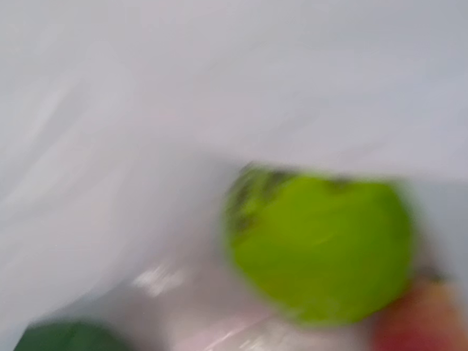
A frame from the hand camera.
Would a 1 inch slot accommodate the green fruit located at (318, 236) widthwise? Write 1 for yes and 0 for no.
0

How far back from the lens is the green fruit located at (318, 236)?
4.8 inches

